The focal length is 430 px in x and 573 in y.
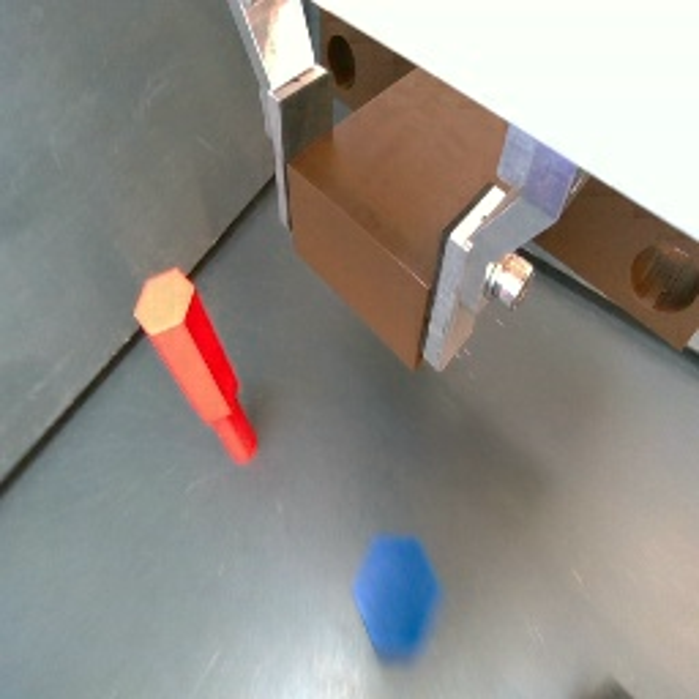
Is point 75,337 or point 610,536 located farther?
point 75,337

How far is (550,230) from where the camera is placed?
0.17 m

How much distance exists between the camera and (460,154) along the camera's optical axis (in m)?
0.15

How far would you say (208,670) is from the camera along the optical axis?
0.20 m

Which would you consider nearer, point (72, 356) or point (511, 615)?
point (511, 615)

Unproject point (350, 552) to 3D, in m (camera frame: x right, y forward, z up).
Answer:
(0.005, 0.210, -0.074)

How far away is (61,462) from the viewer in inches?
9.63

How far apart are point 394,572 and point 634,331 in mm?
212

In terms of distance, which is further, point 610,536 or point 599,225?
point 610,536

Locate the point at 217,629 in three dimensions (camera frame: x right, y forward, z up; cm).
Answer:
(-5.9, 20.2, -9.9)

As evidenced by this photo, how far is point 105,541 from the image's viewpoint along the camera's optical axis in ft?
0.73

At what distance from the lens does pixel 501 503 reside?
0.21 meters

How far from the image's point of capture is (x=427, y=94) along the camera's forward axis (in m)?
0.17

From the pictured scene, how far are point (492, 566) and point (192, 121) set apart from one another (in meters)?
0.27

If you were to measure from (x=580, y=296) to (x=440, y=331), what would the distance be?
179 mm

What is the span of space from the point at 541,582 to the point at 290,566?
0.12 meters

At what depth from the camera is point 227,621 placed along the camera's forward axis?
203mm

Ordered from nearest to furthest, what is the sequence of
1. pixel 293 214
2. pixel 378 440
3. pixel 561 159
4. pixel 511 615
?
pixel 561 159 < pixel 293 214 < pixel 511 615 < pixel 378 440

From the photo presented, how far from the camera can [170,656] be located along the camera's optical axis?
199 millimetres

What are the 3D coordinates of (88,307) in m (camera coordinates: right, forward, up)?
(-0.151, 0.254, 0.020)

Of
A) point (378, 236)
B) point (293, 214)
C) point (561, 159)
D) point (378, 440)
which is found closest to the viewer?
point (561, 159)

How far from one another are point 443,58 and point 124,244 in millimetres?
242

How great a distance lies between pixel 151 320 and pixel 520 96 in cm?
12.9
